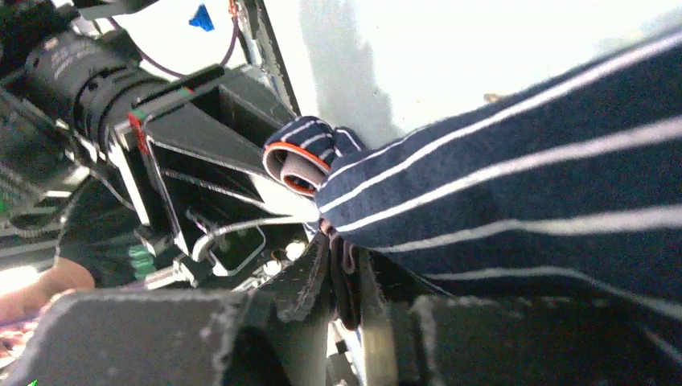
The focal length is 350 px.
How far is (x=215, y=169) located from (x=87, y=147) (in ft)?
0.35

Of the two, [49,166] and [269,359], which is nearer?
[269,359]

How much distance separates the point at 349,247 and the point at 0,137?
0.19m

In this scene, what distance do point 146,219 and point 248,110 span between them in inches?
3.46

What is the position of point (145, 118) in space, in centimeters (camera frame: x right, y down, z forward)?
(-8.3, -3.2, 14.3)

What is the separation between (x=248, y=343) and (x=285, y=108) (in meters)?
0.14

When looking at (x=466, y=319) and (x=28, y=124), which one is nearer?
(x=466, y=319)

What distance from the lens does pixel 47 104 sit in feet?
0.67

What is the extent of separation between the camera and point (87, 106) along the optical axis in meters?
0.19

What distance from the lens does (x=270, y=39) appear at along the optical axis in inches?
11.69

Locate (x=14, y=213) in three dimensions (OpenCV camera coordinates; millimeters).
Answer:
(-178, 10, 186)

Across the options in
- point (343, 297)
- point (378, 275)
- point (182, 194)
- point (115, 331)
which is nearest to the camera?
point (115, 331)

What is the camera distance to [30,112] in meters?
0.19

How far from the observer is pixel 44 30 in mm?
210

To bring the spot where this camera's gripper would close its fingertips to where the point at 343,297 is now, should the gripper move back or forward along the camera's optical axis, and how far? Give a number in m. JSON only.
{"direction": "back", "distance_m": 0.037}

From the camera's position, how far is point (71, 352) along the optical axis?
0.03 metres

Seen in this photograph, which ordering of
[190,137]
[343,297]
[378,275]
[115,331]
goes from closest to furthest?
[115,331] → [378,275] → [343,297] → [190,137]

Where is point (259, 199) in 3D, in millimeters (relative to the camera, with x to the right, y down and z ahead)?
(-37, 2, 150)

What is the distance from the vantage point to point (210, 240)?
0.19m

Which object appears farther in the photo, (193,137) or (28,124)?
(28,124)

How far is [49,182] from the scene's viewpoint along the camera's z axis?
194 millimetres

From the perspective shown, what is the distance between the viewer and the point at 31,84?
20.4 cm

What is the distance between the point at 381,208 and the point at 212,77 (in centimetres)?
12.5

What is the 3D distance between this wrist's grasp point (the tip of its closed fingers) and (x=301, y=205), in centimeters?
2.5

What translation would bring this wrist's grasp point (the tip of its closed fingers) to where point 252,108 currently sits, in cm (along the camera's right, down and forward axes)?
(-4.1, -5.7, 1.0)

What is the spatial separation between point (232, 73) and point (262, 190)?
72 mm

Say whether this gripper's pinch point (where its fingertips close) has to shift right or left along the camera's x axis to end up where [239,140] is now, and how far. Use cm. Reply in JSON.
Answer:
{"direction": "left", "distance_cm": 4.3}
